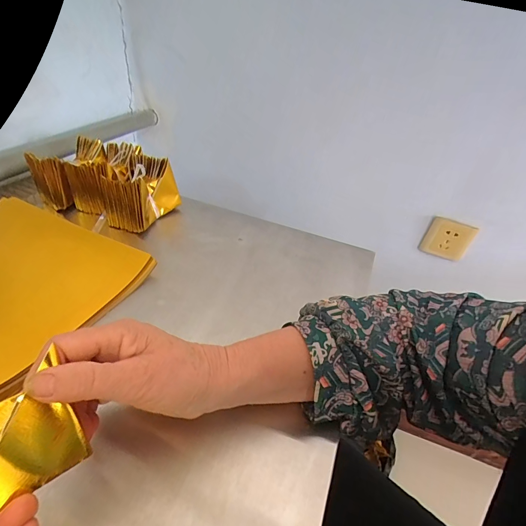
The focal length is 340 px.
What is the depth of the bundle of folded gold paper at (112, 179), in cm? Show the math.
Edges: (24, 158), (181, 202)
Actual size ≈ 24.3 cm
Size in the image = √((181 − 24)² + (202 − 158)²) = 163 px
Depth = focal length × actual size ÷ size in the image = 340 × 24.3 ÷ 163 = 50.7 cm
